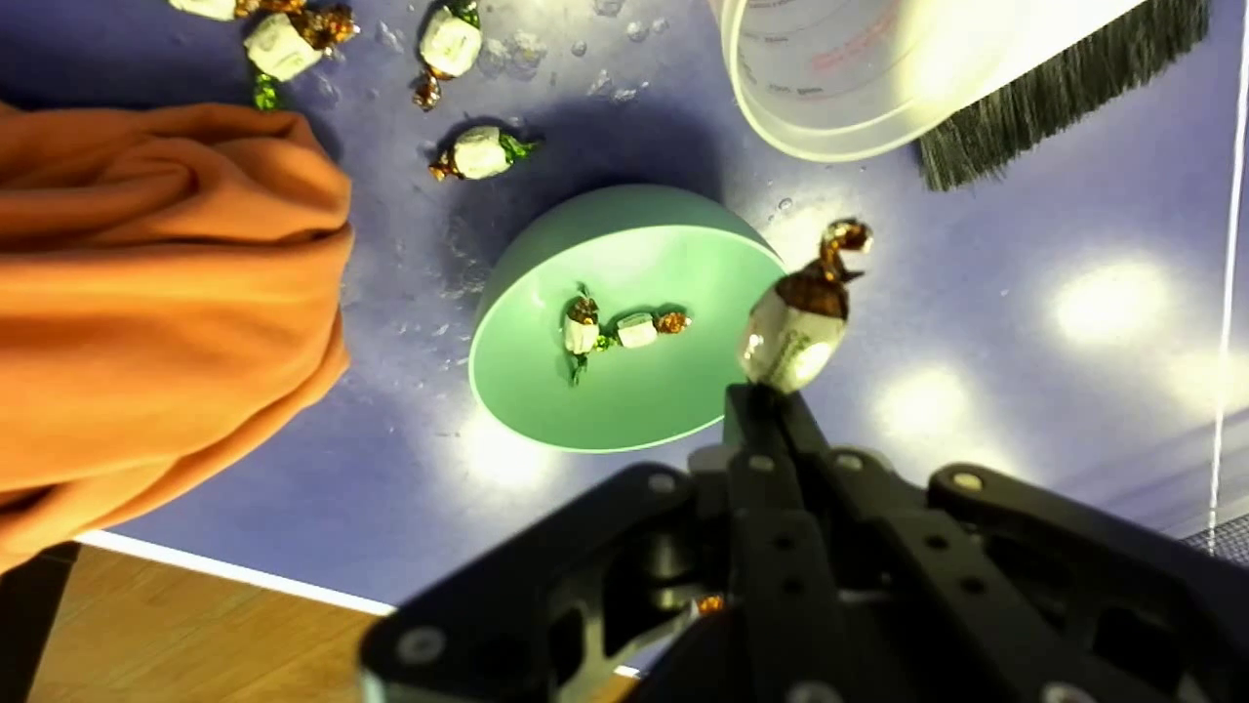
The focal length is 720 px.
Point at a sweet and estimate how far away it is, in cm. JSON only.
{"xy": [795, 338], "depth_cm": 14.6}
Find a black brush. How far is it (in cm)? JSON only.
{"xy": [1063, 97], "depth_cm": 37.1}
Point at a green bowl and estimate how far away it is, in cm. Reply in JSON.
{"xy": [625, 415], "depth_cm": 42.9}
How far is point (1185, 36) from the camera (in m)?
0.356
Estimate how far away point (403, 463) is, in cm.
51.0
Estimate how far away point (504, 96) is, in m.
0.314
